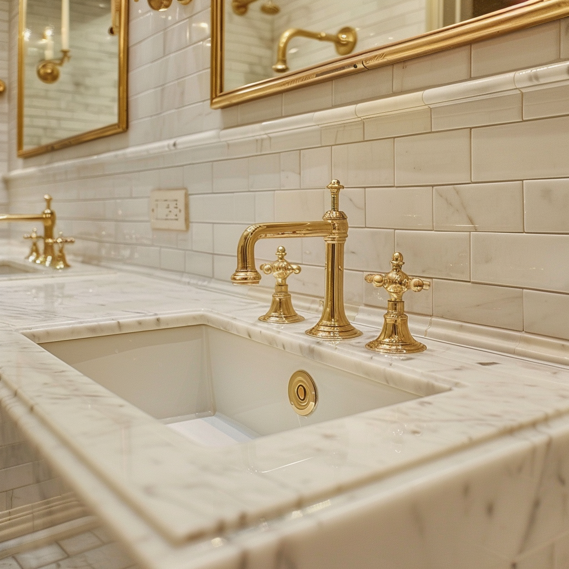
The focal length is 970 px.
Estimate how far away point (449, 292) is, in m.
1.712
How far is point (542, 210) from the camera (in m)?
1.561
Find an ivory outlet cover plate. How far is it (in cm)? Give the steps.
Location: (169, 209)
Opposite edges: (163, 189), (176, 230)
Span in pixels = sqrt((176 - 163)**2 + (230 - 189)**2) = 43 px
True span ~ 11.5 cm
Depth = focal length * true span / span in pixels = 970 * 11.5 / 43 = 259.4 cm
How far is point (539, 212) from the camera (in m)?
1.566
